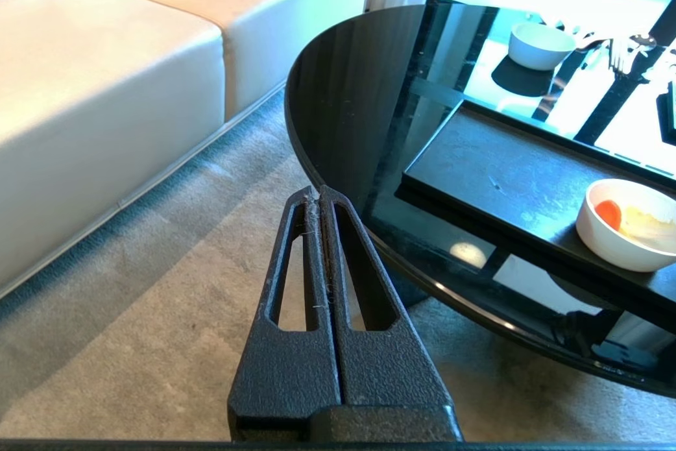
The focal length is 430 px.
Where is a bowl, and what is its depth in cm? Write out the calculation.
Position in the image: (541, 46)
Endpoints: (510, 40), (567, 54)
Size in the image = sqrt((567 - 510)^2 + (54 - 40)^2) = 59 px
Real size: about 10.5 cm
Depth = focal length * real size / size in the image = 430 * 10.5 / 59 = 76.5 cm
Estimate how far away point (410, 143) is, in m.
0.64
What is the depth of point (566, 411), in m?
0.81
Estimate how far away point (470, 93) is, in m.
0.75
